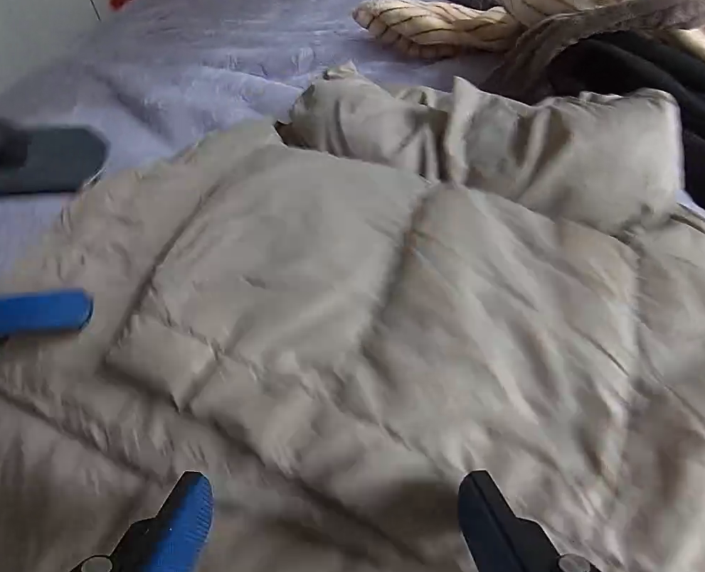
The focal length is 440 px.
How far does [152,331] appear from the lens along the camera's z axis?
0.157 m

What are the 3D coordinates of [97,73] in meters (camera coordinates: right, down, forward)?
(-0.391, -0.363, 0.554)

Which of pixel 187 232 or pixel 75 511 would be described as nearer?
pixel 75 511

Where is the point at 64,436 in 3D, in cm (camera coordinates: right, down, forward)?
(-11.6, 5.5, 14.0)

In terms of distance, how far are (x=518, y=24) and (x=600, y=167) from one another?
261 millimetres

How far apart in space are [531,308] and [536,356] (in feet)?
0.072

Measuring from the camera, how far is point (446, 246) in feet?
0.537

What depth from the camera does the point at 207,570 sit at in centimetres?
10.1

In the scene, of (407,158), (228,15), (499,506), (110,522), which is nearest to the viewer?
(499,506)

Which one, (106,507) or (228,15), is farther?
(228,15)

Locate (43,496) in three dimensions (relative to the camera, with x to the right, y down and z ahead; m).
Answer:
(-0.125, 0.078, 0.128)

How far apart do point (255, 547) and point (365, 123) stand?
0.175m

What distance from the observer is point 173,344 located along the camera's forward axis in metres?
0.152

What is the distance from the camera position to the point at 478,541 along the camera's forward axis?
0.082 meters

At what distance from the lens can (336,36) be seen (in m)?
0.421

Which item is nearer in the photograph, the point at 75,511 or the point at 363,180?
the point at 75,511

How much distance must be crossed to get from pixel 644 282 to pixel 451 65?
0.294m

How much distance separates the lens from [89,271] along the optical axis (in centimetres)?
18.6

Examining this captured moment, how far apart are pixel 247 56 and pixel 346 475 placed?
1.466 ft

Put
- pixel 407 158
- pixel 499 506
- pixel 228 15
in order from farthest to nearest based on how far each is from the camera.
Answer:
1. pixel 228 15
2. pixel 407 158
3. pixel 499 506

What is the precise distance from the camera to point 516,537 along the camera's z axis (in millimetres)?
72

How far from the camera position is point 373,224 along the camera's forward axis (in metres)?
0.176

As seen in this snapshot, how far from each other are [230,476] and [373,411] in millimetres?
49
